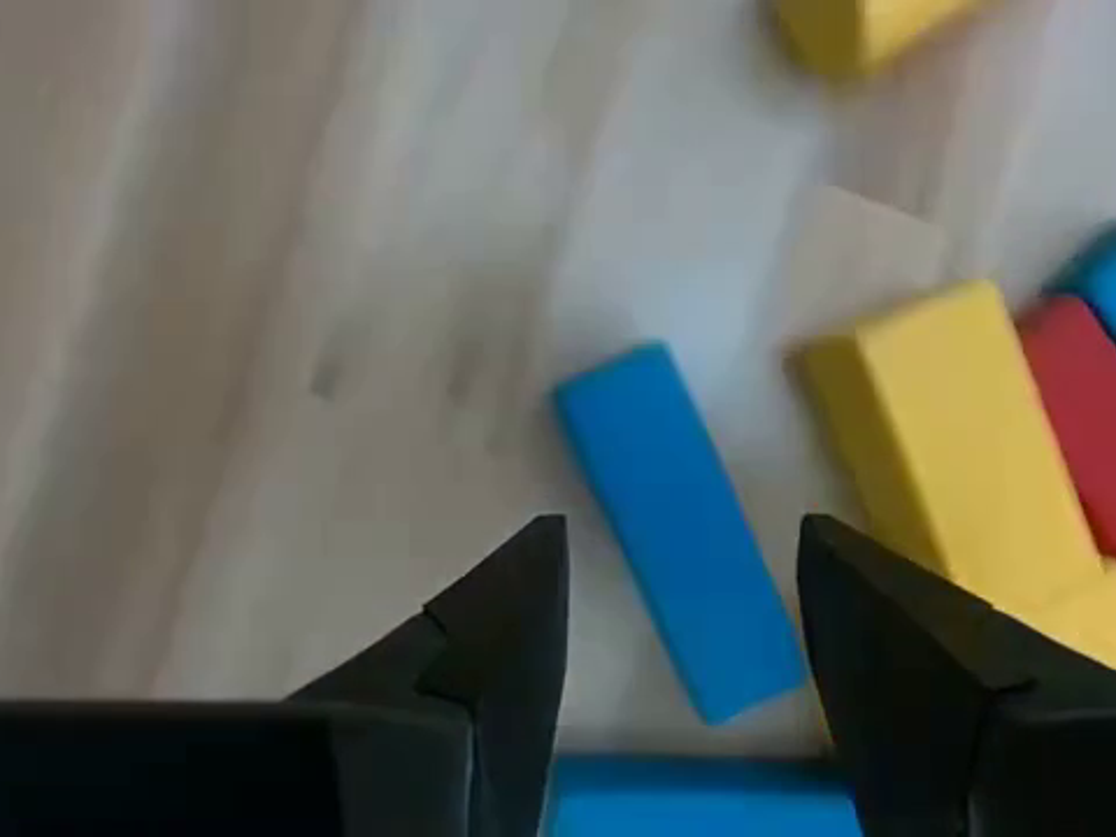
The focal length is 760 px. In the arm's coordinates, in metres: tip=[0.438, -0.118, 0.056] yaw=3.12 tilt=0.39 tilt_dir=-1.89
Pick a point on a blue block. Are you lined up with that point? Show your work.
Blue block: at (628, 415)
Spot straight below the gripper: (631, 517)
Error right in the image ~ -0.001 m
Error up in the image ~ 0.021 m
Image right, in the arm's axes = (cos(yaw), sin(yaw)) = (cos(3.12), sin(3.12)) = (-1.000, 0.022)
Image up, in the arm's axes = (-sin(yaw), cos(yaw)) = (-0.022, -1.000)
Move = error right * image right + error up * image up = -0.001 * (-1.000, 0.022) + 0.021 * (-0.022, -1.000) = (0.001, -0.021) m
New position = tip + move = (0.438, -0.118) + (0.001, -0.021) = (0.439, -0.139) m
Distance to move = sqrt(0.001**2 + (-0.021)**2) = 0.021 m
Lined up (within 0.02 m)? 0.021 >= 0.02, so no
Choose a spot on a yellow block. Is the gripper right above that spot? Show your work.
Yellow block: at (835, 47)
Spot straight below the gripper: (631, 517)
Error right in the image ~ 0.037 m
Error up in the image ~ 0.092 m
Image right, in the arm's axes = (cos(yaw), sin(yaw)) = (cos(3.12), sin(3.12)) = (-1.000, 0.022)
Image up, in the arm's axes = (-sin(yaw), cos(yaw)) = (-0.022, -1.000)
Move = error right * image right + error up * image up = 0.037 * (-1.000, 0.022) + 0.092 * (-0.022, -1.000) = (-0.039, -0.091) m
New position = tip + move = (0.438, -0.118) + (-0.039, -0.091) = (0.399, -0.209) m
Distance to move = sqrt((-0.039)**2 + (-0.091)**2) = 0.099 m
Lined up (within 0.02 m)? 0.099 >= 0.02, so no
